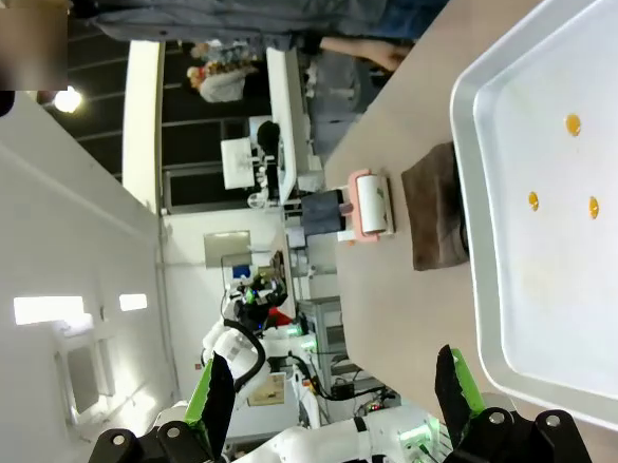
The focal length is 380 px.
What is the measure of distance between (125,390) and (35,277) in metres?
1.945

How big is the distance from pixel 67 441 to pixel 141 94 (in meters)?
5.535

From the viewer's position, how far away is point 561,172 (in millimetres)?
297

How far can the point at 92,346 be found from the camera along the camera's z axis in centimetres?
294.9

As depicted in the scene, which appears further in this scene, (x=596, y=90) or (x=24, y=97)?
(x=24, y=97)

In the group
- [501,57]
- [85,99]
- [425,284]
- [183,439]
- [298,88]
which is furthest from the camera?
[85,99]

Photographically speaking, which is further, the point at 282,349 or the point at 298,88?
the point at 282,349

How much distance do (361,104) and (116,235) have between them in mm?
3227

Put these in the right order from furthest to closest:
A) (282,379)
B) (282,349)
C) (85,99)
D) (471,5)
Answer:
(85,99) > (282,379) > (282,349) > (471,5)

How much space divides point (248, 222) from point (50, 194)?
13.632ft

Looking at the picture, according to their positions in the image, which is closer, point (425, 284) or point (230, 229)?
point (425, 284)

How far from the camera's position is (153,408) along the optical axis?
14.705 feet

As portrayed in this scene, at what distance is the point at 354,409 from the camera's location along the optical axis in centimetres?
243.9

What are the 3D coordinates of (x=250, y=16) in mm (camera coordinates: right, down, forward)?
(-105, -385, 610)

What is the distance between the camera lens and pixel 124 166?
578.6cm

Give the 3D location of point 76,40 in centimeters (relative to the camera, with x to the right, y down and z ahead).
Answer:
(-432.6, -358.9, 562.3)

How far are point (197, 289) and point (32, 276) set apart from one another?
14.114 feet

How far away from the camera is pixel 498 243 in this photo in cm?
40.1

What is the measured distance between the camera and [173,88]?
20.566 feet

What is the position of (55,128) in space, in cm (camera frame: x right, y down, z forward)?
(-206.1, -85.7, 258.4)

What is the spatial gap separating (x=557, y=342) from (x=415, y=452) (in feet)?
2.324

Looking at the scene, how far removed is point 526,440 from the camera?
8.0 cm

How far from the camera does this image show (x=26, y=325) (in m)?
1.967
